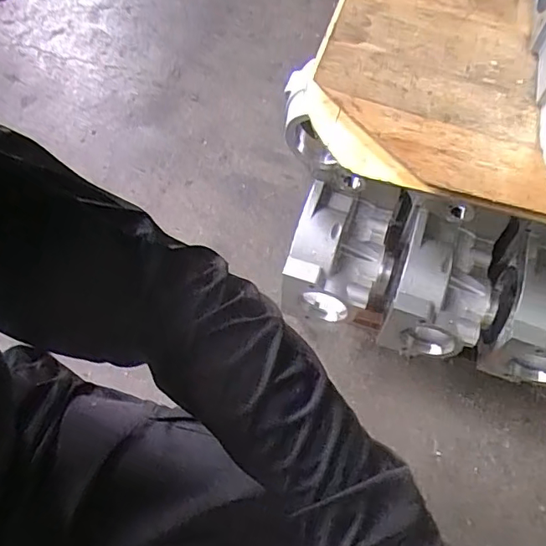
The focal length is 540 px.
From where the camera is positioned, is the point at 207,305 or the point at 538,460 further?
the point at 538,460

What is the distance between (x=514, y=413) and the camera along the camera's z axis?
95.5 centimetres

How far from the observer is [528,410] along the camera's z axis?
3.134 feet

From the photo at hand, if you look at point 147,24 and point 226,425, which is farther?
point 147,24

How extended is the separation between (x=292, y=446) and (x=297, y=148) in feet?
1.834

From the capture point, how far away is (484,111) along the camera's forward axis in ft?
2.131

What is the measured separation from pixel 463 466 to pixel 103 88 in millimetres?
1226

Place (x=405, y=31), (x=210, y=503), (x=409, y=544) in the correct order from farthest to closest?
(x=405, y=31)
(x=210, y=503)
(x=409, y=544)

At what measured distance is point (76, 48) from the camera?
1476 millimetres

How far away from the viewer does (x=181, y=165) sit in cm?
128.0

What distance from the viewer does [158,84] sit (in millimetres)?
1430

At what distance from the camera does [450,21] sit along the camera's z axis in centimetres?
74.3

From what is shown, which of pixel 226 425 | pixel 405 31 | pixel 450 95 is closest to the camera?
pixel 226 425

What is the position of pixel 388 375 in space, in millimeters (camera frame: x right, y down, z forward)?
(222, 197, 1028)

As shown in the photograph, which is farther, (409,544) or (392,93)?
(392,93)

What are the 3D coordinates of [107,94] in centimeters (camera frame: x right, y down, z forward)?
(-43.1, -46.6, 139.8)

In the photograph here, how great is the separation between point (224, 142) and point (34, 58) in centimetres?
59.5

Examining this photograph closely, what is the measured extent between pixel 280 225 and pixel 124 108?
533mm

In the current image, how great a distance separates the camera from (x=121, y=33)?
1.529 metres

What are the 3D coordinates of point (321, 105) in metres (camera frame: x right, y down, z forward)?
(0.063, -0.217, 0.693)

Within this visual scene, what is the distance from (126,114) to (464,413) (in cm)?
104.3

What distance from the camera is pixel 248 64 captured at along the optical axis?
1.450m

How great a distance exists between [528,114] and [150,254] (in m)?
0.534
